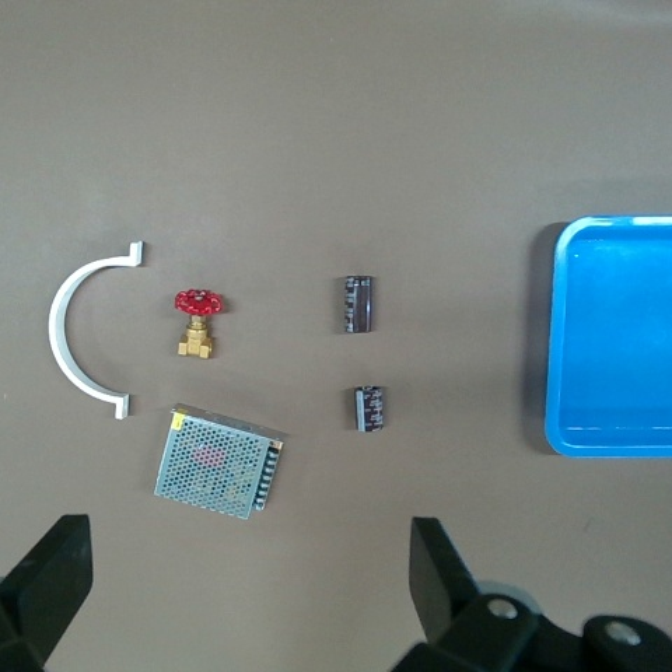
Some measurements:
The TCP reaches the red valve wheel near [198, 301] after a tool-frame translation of 8 centimeters to the left, 7 centimeters up and 43 centimeters forward.
